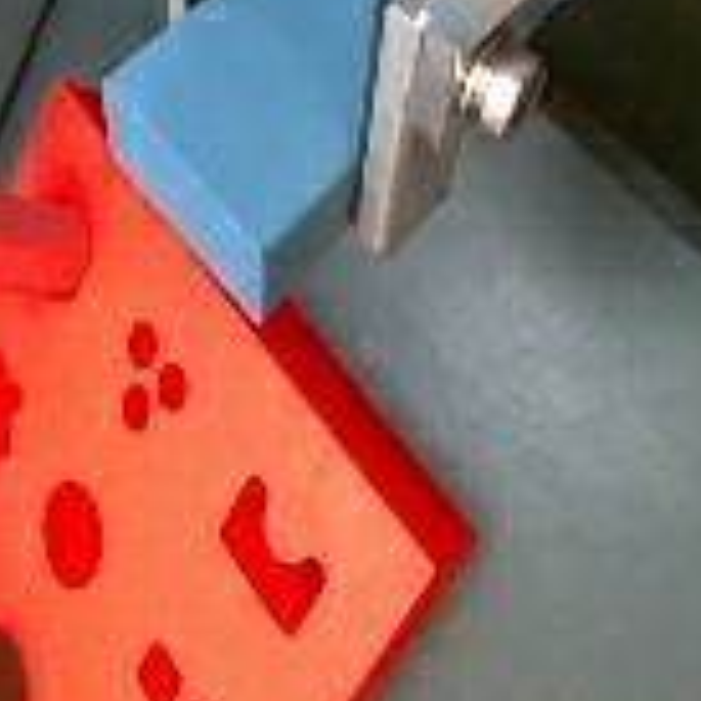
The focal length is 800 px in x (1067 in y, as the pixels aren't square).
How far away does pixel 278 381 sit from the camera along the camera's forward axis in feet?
0.994

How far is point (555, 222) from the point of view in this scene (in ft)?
1.016

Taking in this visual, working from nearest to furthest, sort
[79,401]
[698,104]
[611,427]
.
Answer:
[698,104]
[611,427]
[79,401]

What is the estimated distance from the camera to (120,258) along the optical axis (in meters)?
0.334

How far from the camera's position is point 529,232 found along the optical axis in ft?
1.030

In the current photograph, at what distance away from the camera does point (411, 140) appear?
0.427 feet

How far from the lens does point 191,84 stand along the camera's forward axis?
142 millimetres

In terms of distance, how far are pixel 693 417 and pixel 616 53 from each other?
0.323 ft

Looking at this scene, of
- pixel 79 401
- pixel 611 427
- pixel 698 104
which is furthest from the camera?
pixel 79 401

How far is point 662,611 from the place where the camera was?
0.979 ft

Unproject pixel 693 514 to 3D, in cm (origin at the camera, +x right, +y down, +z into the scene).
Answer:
(11.6, 4.1, 29.3)

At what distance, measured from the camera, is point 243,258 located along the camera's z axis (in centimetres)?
13.5

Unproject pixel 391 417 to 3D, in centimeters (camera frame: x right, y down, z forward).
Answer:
(1.6, 2.0, 33.8)

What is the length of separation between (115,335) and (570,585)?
195mm

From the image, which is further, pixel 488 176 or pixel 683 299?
pixel 488 176

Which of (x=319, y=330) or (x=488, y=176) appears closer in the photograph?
(x=488, y=176)

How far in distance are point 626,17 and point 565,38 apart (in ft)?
0.069

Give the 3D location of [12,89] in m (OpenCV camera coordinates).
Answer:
(-0.190, -0.110, 0.427)

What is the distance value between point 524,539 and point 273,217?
0.692 feet

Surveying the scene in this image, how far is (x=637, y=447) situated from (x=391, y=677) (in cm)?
12.0

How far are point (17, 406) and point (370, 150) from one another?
0.281 metres

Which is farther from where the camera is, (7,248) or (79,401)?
(79,401)

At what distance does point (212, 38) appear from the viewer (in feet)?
0.482
